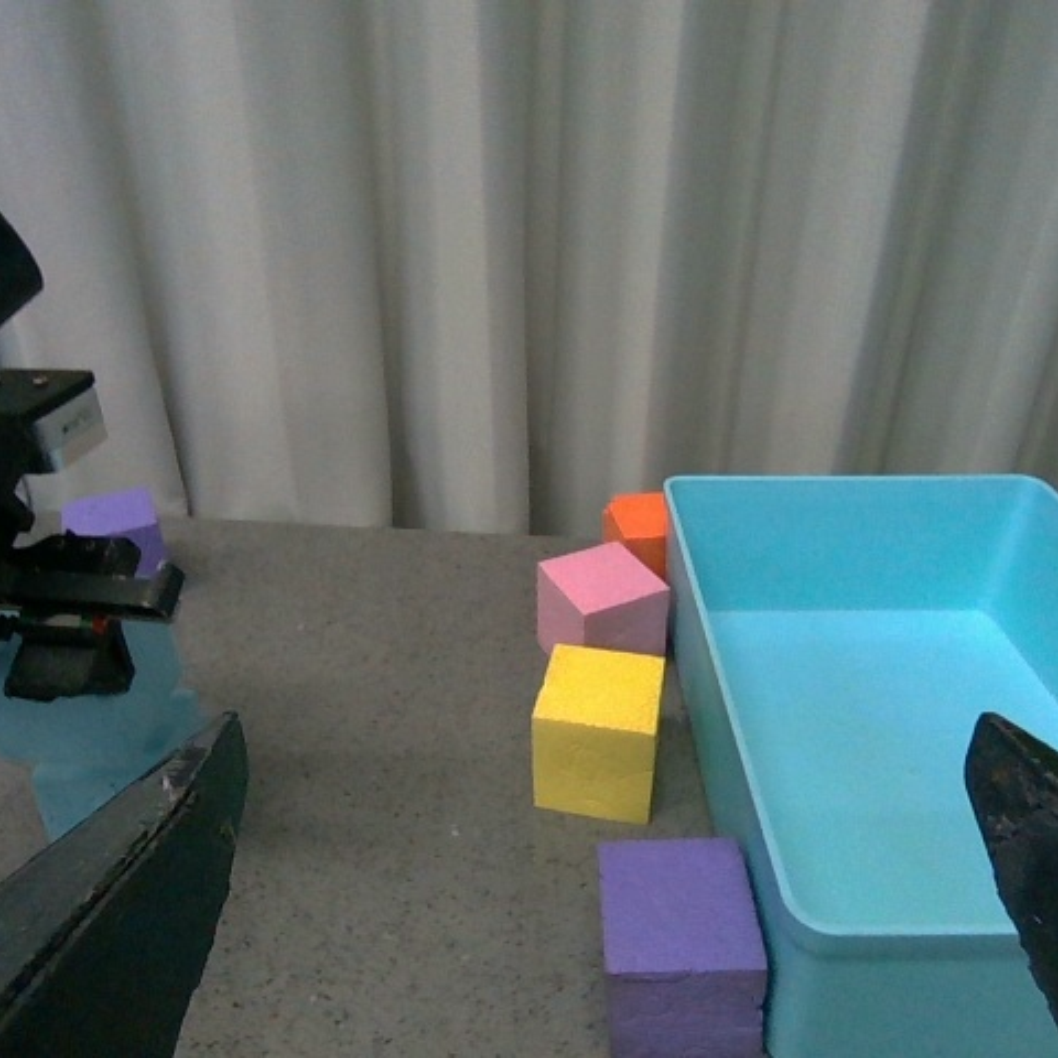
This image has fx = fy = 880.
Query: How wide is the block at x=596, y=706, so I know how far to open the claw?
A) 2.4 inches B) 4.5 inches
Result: A
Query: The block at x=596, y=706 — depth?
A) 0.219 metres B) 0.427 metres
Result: B
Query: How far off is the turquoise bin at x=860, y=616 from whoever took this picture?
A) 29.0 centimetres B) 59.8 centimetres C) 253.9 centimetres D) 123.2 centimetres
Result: B
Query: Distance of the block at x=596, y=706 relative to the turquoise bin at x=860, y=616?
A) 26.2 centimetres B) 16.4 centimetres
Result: A
